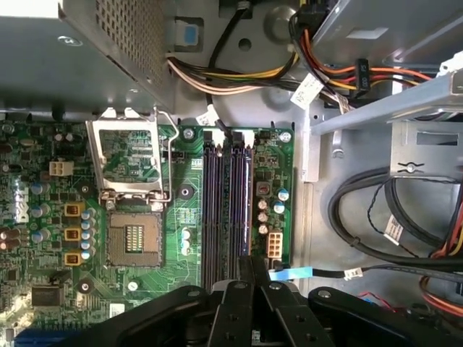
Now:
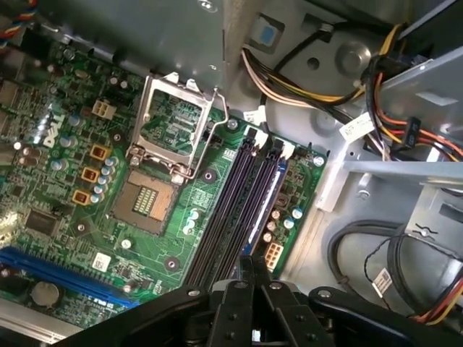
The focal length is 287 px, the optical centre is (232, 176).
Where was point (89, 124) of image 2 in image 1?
[54, 186]
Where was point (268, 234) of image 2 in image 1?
[263, 226]
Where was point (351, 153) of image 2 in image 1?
[315, 116]
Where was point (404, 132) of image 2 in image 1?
[356, 77]
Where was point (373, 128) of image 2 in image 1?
[322, 85]
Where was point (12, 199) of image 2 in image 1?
[10, 284]
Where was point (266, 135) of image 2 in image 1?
[223, 132]
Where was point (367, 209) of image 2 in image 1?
[354, 163]
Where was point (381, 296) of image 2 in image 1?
[398, 244]
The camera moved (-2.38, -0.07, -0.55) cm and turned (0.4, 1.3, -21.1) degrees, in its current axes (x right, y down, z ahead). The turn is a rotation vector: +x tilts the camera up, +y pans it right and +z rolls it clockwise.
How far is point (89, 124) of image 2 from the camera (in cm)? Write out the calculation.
Match in image 1: (54, 186)
Lens distortion: small
Without the rotation = (54, 186) rotated by (-0.4, -1.3, 21.1) degrees = (53, 121)
Disparity in x = 53 − 89 = -36 px
Pixels from centre = 53 − 232 = -179 px
Depth = (focal length × move right − pixels from centre × move ahead) ÷ disparity = (287 × (-2.38) − (-179) × (-0.55)) ÷ (-36) = (-683.06 − 98.45) ÷ (-36) = -781.51 ÷ (-36) = 21.7 cm
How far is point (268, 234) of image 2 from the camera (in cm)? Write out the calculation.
Match in image 1: (263, 226)
Lens distortion: small
Without the rotation = (263, 226) rotated by (-0.4, -1.3, 21.1) degrees = (236, 235)
Disparity in x = 236 − 268 = -32 px
Pixels from centre = 236 − 232 = 4 px
Depth = (focal length × move right − pixels from centre × move ahead) ÷ disparity = (287 × (-2.38) − 4 × (-0.55)) ÷ (-32) = (-683.06 − (-2.2)) ÷ (-32) = -680.86 ÷ (-32) = 21.3 cm
